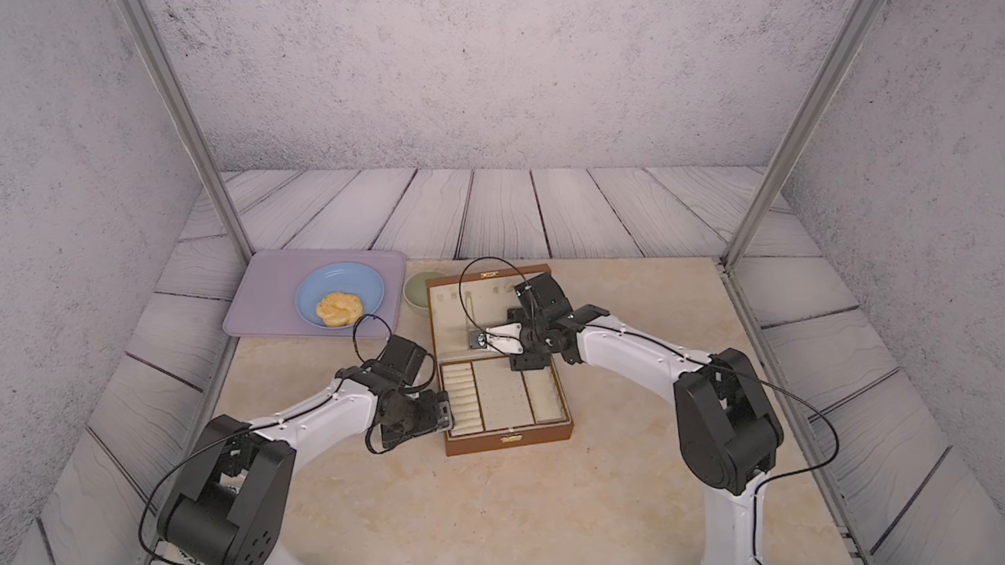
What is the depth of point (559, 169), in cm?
107.9
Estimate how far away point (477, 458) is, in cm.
91.3
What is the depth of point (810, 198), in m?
0.993
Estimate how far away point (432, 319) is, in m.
0.940
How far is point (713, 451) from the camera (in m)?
0.519
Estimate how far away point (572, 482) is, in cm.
87.9
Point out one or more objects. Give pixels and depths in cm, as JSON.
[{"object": "thin silver jewelry chain", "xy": [361, 470], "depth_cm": 90.3}, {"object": "blue plate", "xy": [335, 276], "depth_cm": 119.0}, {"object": "yellow bread pastry", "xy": [337, 309], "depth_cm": 109.6}, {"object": "lavender rectangular tray", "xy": [276, 275], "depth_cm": 120.8}]
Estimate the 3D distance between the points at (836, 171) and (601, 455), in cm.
67.1
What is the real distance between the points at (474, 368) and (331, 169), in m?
0.523
